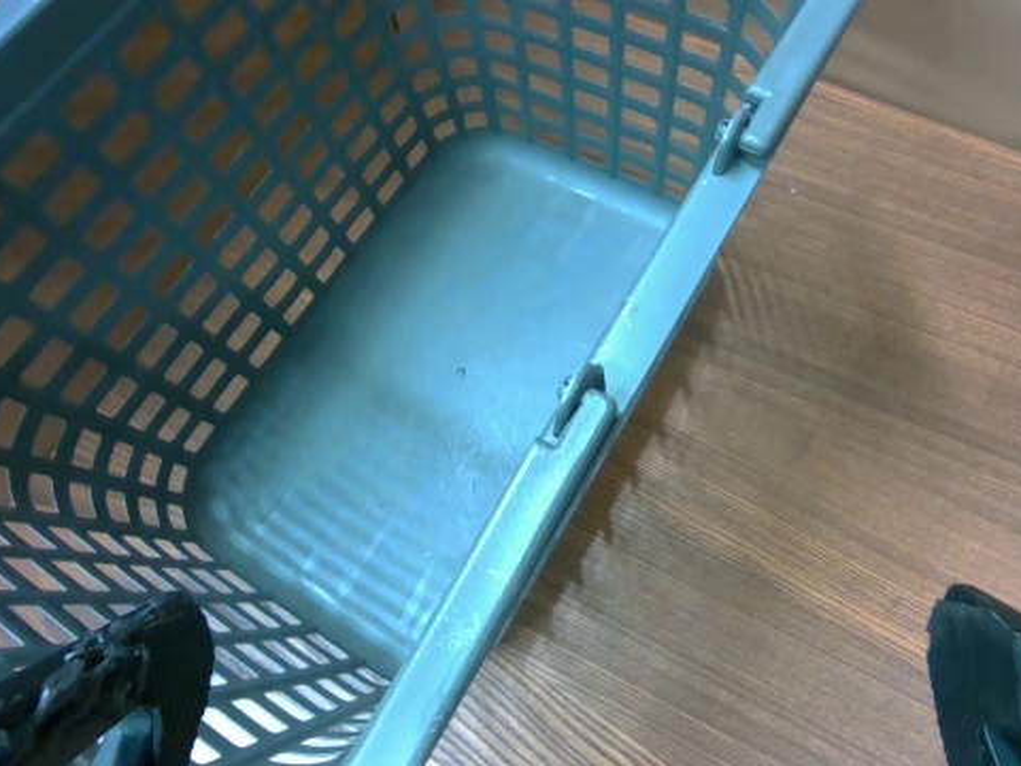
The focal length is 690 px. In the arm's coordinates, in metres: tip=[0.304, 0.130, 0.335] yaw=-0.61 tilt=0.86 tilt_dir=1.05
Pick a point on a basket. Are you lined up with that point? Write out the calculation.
Basket: at (307, 235)
Where the gripper would land if lowered vertically: (625, 662)
Gap right in the image ~ -0.195 m
Gap up in the image ~ 0.251 m
Image right, in the arm's axes = (cos(yaw), sin(yaw)) = (cos(-0.61), sin(-0.61)) = (0.820, -0.573)
Image up, in the arm's axes = (-sin(yaw), cos(yaw)) = (0.573, 0.820)
Move = gap right * image right + gap up * image up = -0.195 * (0.820, -0.573) + 0.251 * (0.573, 0.820) = (-0.016, 0.318) m
Target = tip + move = (0.304, 0.130) + (-0.016, 0.318) = (0.288, 0.448) m
Length of the move = sqrt((-0.016)**2 + 0.318**2) = 0.318 m
Lined up (within 0.02 m)? 0.318 >= 0.02, so no
